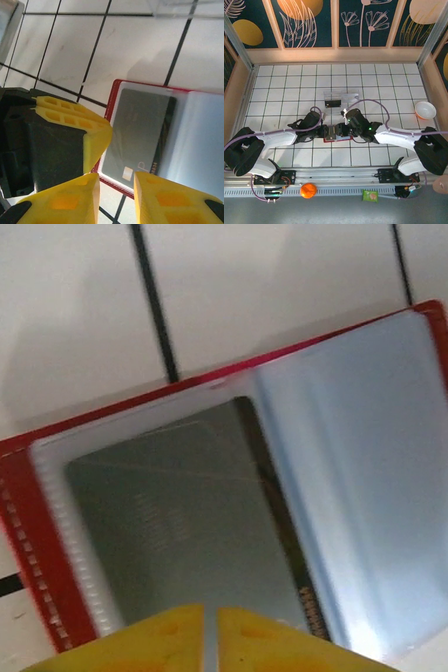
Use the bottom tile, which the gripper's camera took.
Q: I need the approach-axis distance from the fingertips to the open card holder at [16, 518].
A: It's 0.6 in.
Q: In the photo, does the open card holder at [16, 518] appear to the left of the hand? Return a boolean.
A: True
